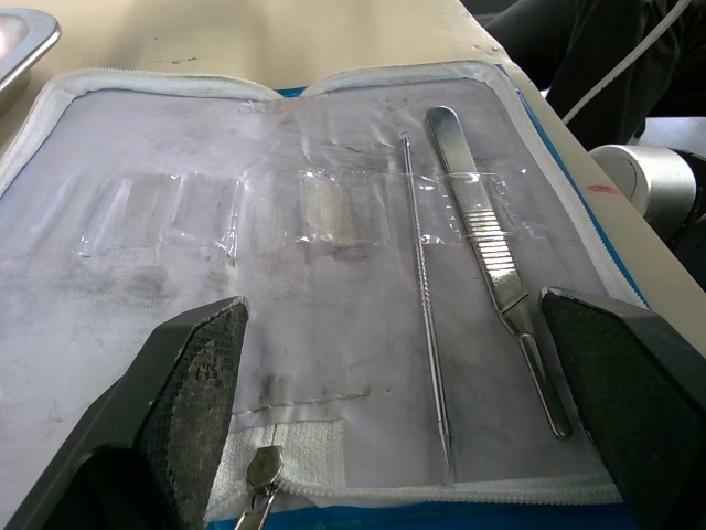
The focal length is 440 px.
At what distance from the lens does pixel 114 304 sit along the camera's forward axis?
102 millimetres

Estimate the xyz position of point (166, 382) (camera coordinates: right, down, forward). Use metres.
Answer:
(-0.027, 0.017, 0.061)

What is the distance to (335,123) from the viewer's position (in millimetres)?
155

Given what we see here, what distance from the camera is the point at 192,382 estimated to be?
0.069 metres

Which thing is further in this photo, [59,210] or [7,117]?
[7,117]

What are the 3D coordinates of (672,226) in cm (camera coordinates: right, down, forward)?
(21.5, -2.4, 29.1)

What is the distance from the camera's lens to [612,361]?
0.239 feet

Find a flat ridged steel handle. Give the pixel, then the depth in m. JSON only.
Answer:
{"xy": [485, 232], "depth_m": 0.117}

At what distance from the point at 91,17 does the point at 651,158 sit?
0.362m

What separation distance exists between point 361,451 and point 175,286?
0.059m

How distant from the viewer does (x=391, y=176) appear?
13.4 cm

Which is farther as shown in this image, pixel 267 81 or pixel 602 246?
pixel 267 81

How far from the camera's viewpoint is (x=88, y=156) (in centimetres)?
14.0

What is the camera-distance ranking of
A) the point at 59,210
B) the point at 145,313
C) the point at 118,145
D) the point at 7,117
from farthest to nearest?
the point at 7,117 → the point at 118,145 → the point at 59,210 → the point at 145,313

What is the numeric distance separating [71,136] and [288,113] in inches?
2.98

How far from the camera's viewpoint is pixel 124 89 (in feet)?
0.561

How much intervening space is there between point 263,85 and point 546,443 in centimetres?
15.7

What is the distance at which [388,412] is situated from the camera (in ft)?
0.281

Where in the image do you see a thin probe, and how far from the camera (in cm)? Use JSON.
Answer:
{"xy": [426, 299], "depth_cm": 10.4}
